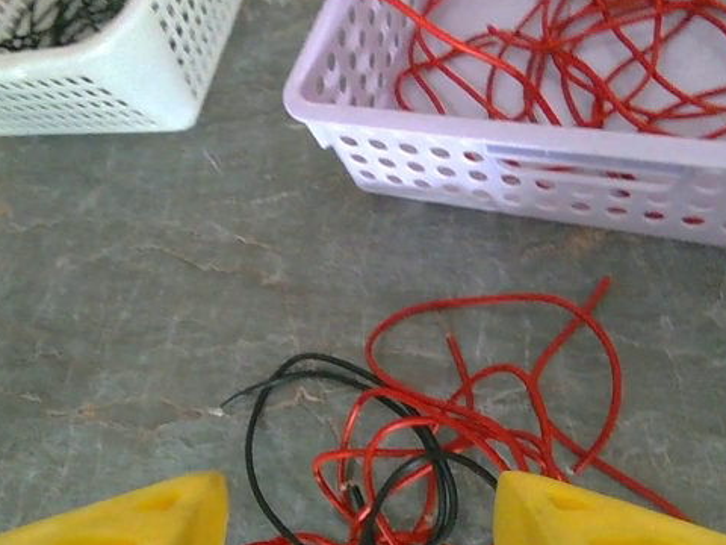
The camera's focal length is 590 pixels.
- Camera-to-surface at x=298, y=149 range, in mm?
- 352 mm.
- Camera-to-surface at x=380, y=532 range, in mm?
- 236 mm.
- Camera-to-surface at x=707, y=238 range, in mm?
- 252 mm.
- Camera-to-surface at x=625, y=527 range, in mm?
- 71 mm.
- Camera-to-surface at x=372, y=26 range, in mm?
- 308 mm.
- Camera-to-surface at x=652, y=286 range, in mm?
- 259 mm.
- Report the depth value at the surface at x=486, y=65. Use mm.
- 333 mm.
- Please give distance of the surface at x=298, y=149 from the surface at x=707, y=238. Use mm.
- 218 mm.
